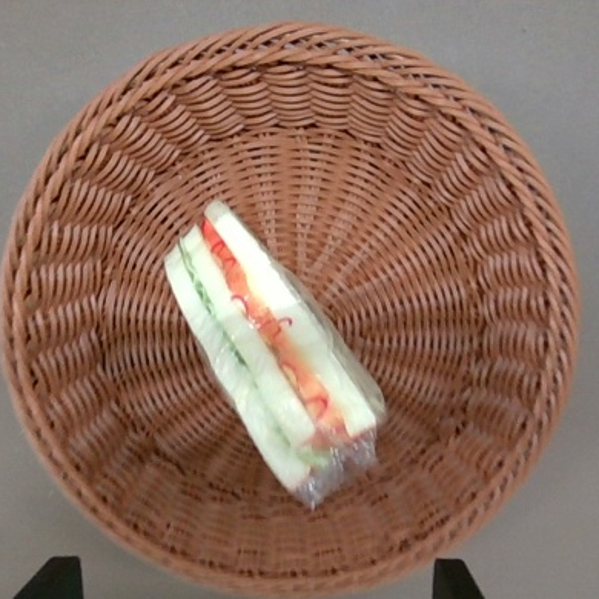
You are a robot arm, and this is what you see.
What's the minimum gripper opening that fits around the round reddish-brown woven basket, in centimetres?
28.8cm
How far does the camera sit from the round reddish-brown woven basket, in centimetres?
29.3cm
